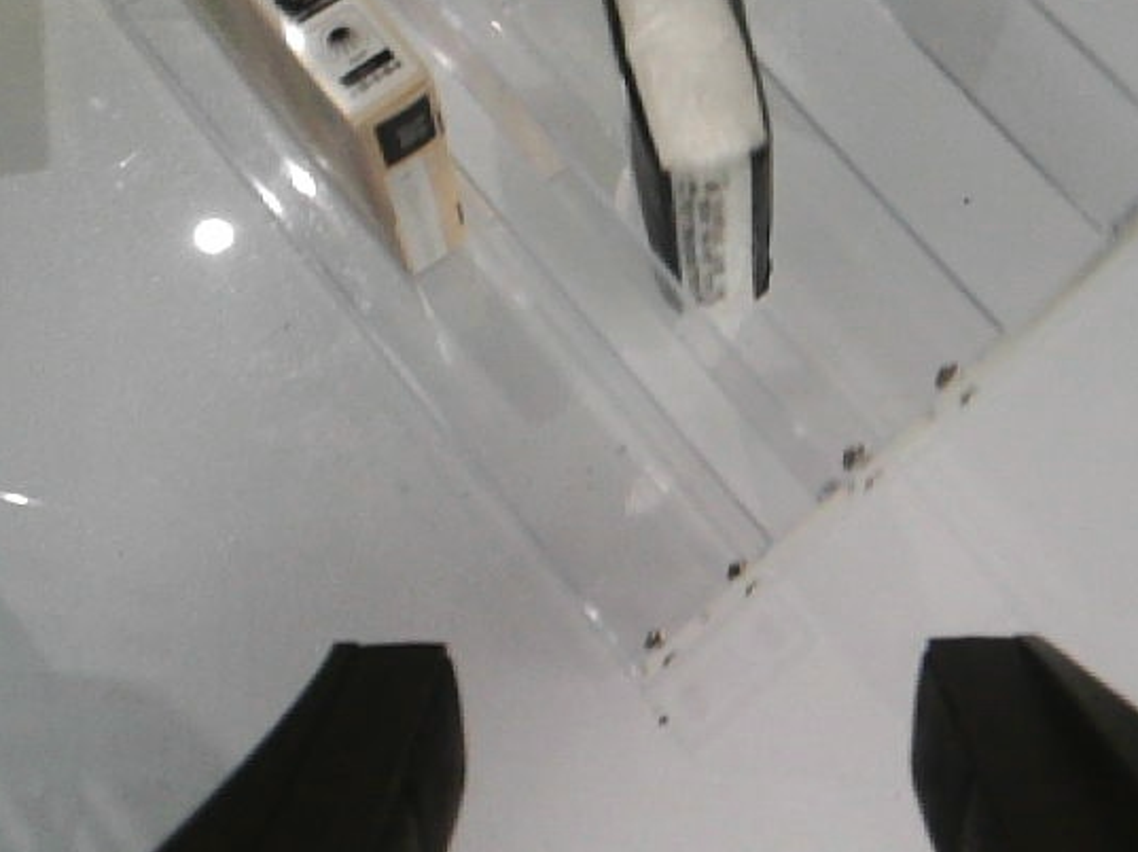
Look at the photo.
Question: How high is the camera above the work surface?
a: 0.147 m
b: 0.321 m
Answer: b

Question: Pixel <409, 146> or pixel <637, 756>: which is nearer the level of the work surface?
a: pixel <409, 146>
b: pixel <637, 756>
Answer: b

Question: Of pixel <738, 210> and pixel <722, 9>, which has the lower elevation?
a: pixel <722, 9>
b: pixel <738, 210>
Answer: b

